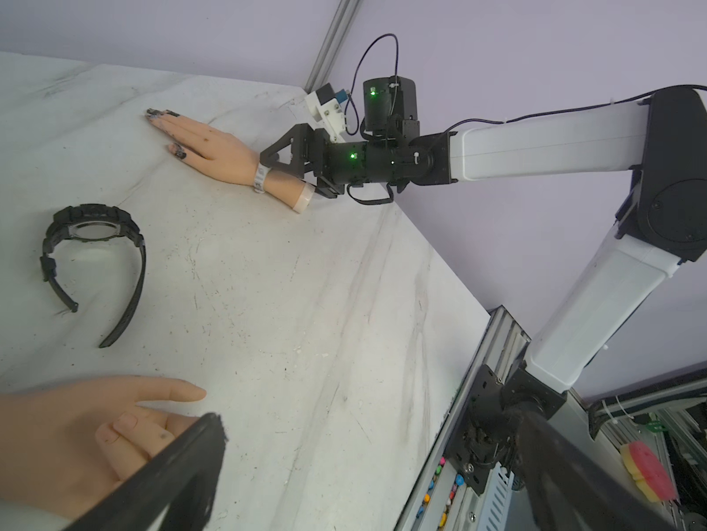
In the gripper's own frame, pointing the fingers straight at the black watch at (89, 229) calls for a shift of 30.0cm to the left and 2.6cm down.
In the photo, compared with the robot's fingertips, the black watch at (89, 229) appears higher.
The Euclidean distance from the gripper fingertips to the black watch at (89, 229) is 38.1cm.
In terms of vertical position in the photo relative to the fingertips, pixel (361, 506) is further down.
